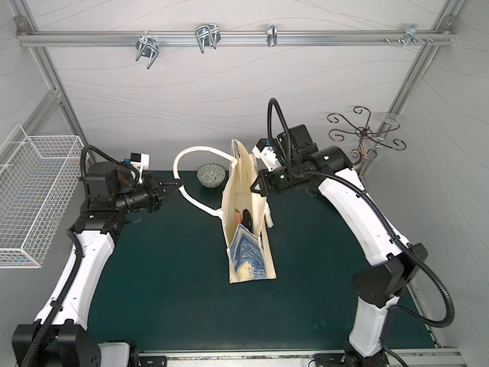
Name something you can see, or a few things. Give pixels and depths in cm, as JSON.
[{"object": "copper jewelry stand black base", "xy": [366, 131], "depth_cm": 91.2}]
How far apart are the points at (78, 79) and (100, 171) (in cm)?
55.2
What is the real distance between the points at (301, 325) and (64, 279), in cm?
66.5
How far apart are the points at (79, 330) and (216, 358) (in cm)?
49.9
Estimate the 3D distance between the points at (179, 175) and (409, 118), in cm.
81.8
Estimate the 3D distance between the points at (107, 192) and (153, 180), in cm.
11.1
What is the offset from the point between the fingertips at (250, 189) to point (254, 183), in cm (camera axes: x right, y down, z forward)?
0.9, -1.7, -3.1
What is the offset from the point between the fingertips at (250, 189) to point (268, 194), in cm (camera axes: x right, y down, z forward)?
3.4, 1.4, -10.6
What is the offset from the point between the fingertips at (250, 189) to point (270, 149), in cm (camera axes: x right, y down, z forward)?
4.3, -10.0, -7.9
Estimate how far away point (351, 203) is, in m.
0.516
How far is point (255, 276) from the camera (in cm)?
90.1
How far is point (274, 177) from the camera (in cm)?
68.0
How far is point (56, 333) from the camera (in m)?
0.425
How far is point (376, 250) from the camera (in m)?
0.487
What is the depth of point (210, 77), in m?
0.944
